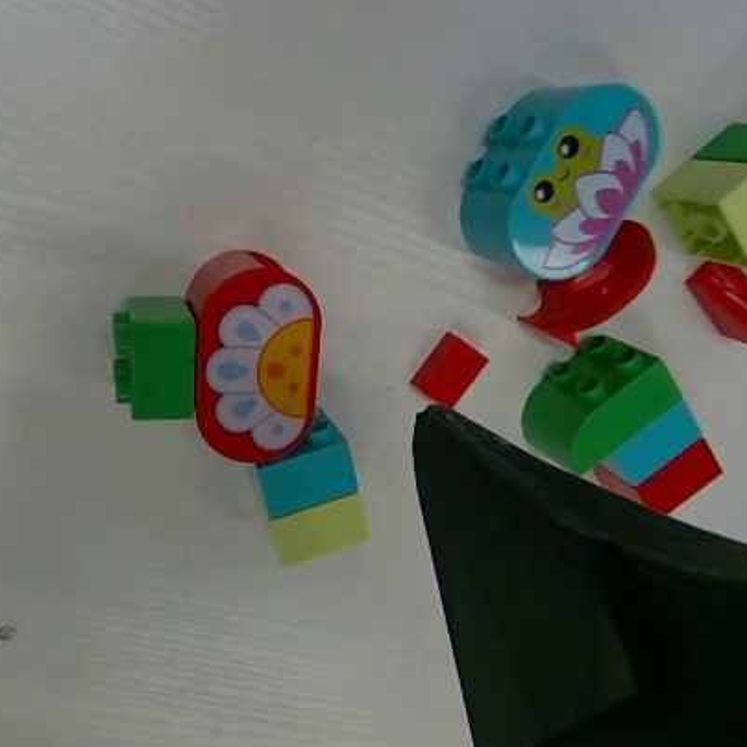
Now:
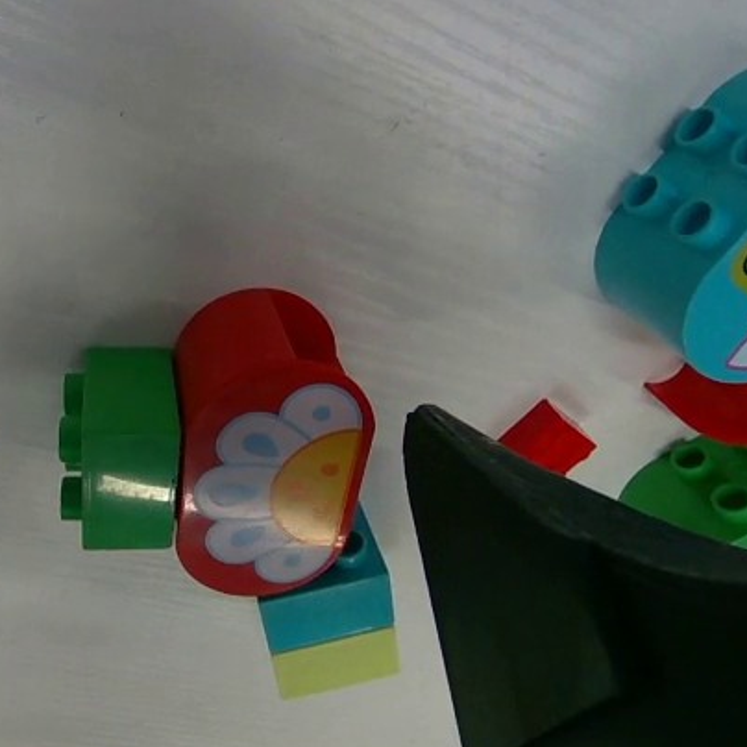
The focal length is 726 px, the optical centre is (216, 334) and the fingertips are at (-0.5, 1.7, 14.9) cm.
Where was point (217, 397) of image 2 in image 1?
[217, 297]
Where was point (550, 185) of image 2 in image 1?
[419, 173]
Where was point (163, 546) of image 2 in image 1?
[187, 417]
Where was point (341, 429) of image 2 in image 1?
[299, 318]
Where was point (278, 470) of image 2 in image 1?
[261, 351]
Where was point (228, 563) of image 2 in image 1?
[233, 431]
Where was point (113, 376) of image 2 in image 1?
[148, 307]
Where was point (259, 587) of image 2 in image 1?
[257, 453]
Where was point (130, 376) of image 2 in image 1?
[159, 307]
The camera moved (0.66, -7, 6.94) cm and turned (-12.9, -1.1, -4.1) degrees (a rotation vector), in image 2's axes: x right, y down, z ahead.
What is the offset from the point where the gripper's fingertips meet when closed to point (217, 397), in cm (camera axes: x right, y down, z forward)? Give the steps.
Same point in image 1: (217, 297)
Lens distortion: small
Without the rotation = (217, 297) rotated by (12.9, 1.1, 4.1) degrees = (240, 129)
Shift in y = 129 - 397 = -268 px
Pixels from centre = 129 - 334 = -205 px
Depth = (focal length * move down - pixels from centre * move ahead) / shift = (726 * (-7) - (-205) * 6.94) / (-268) = (-5082 - (-1422.7)) / (-268) = -3659.3 / (-268) = 13.7 cm
Right of the camera = (x - centre x) * depth / focal length = (217 - 216) * 13.7 / 726 = 0.0 cm
Down from the camera = (y - centre y) * depth / focal length = (397 - 334) * 13.7 / 726 = 1.2 cm
From the fingertips = (right, down, depth) - fingertips = (0.0, 1.2, 13.7) - (-0.5, 1.7, 14.9) = (0.5, -0.5, -1.2) cm
Between the fingers? maybe
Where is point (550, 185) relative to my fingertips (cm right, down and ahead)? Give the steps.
Same point in image 1: (419, 173)
Lens distortion: small
Without the rotation = (419, 173) rotated by (12.9, 1.1, 4.1) degrees = (469, 5)
Shift in y = 5 - 185 = -180 px
Pixels from centre = 5 - 334 = -329 px
Depth = (focal length * move down - pixels from centre * move ahead) / shift = (726 * (-7) - (-329) * 6.94) / (-180) = (-5082 - (-2283.26)) / (-180) = -2798.74 / (-180) = 15.5 cm
Right of the camera = (x - centre x) * depth / focal length = (550 - 216) * 15.5 / 726 = 7.1 cm
Down from the camera = (y - centre y) * depth / focal length = (185 - 334) * 15.5 / 726 = -3.2 cm
From the fingertips = (right, down, depth) - fingertips = (7.1, -3.2, 15.5) - (-0.5, 1.7, 14.9) = (7.6, -4.9, 0.6) cm
Between the fingers? no
